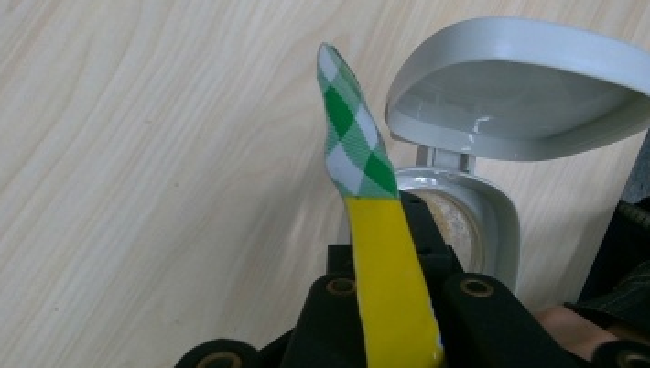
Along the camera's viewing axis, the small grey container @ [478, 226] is 18.7 cm out.
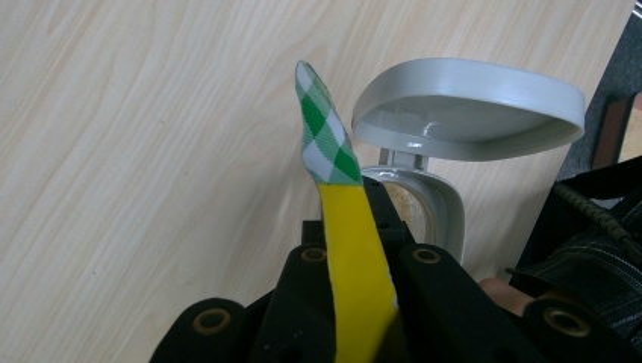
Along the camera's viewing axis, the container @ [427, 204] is 19.2 cm out.
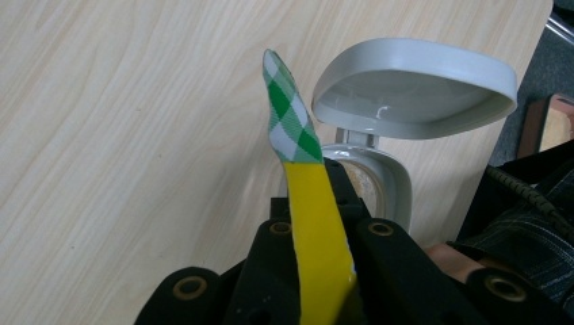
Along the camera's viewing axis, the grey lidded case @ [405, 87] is 13.4 cm out.
